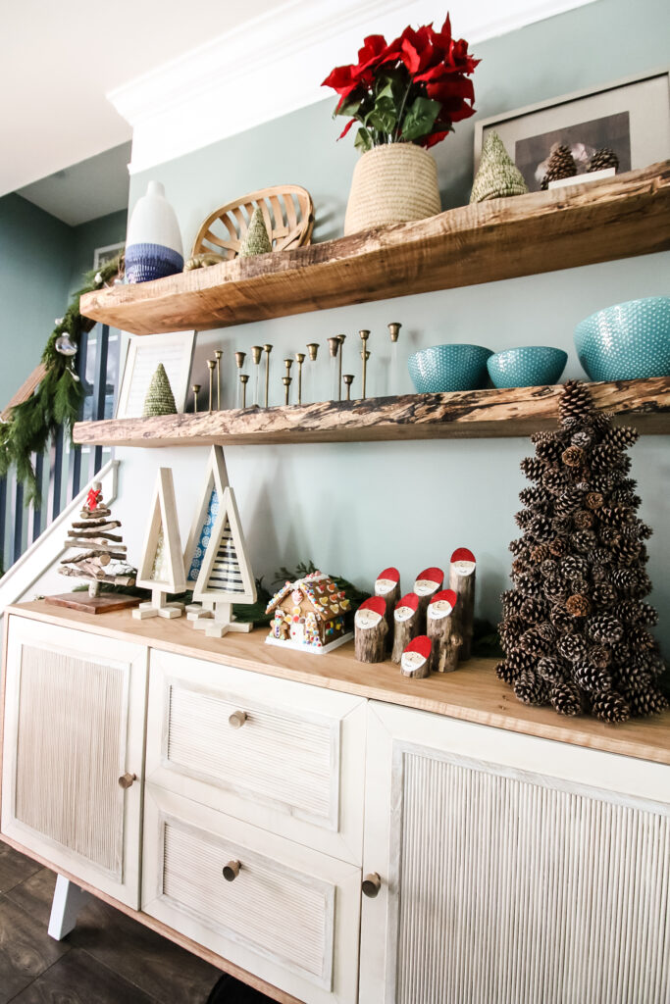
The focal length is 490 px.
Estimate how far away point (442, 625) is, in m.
0.904
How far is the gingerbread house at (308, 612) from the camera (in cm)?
105.2
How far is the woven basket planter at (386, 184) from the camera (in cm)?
104.2
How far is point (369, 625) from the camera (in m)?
0.949
